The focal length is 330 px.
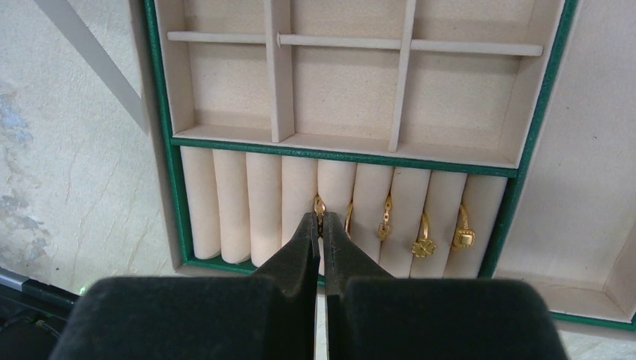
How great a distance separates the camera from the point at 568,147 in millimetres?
134

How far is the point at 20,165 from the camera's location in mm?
238

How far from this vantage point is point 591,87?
12.4 cm

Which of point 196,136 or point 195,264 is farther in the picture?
point 195,264

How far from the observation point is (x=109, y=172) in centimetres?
22.8

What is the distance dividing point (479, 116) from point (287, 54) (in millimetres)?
82

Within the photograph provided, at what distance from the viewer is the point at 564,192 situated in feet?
0.461

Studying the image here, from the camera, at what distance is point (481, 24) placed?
120 mm

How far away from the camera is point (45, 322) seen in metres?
0.283

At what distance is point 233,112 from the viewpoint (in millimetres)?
149

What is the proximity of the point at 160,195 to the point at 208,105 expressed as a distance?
0.155 ft

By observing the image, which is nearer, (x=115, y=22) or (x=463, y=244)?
(x=463, y=244)

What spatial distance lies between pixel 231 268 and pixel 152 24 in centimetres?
11.5

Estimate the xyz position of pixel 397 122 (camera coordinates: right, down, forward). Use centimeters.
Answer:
(2.8, -2.4, 12.5)

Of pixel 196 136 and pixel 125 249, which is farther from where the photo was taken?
pixel 125 249

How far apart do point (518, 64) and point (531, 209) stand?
65mm

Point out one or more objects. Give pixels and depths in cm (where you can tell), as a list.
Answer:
- tan rolls (233, 217): 15.7 cm
- square-faced ring (463, 238)
- clover ring (424, 244)

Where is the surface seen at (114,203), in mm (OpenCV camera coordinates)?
(-154, 13, 237)
